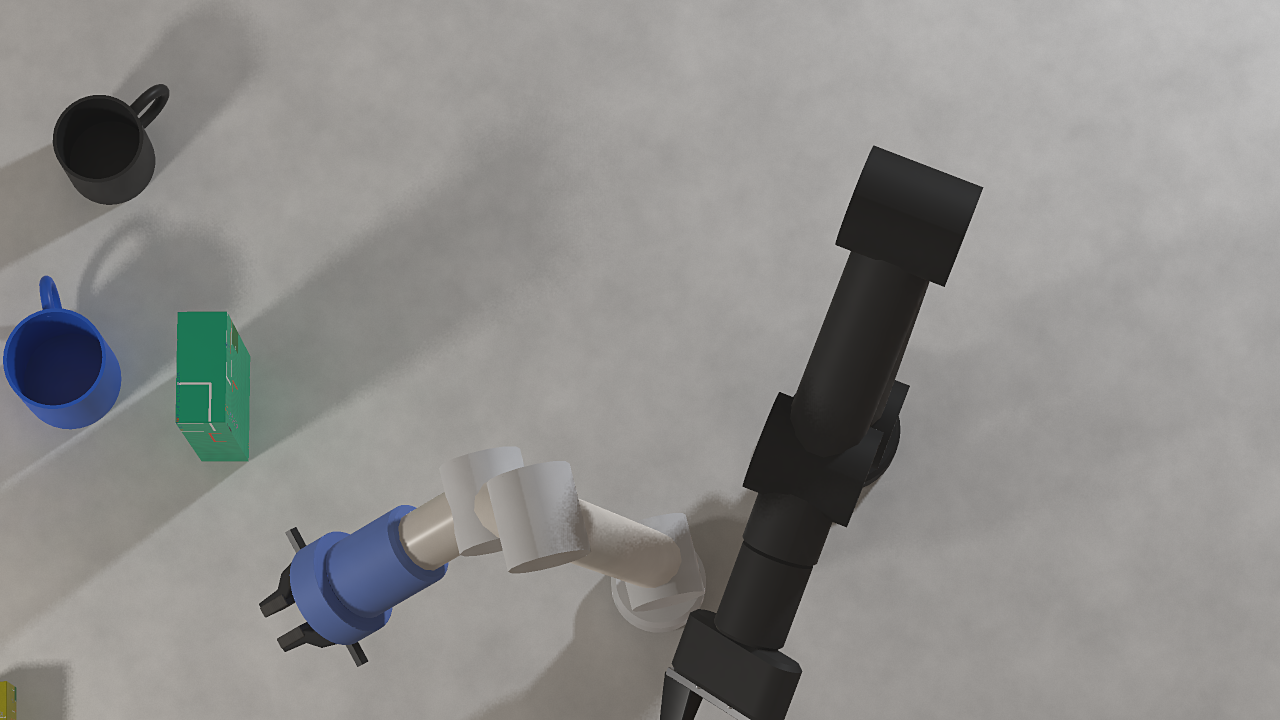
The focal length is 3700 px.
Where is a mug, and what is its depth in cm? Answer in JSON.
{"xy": [108, 145], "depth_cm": 311.1}
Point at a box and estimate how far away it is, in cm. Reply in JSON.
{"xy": [212, 386], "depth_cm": 289.5}
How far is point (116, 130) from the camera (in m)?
3.113
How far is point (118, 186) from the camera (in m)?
3.055
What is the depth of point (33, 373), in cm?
307.2
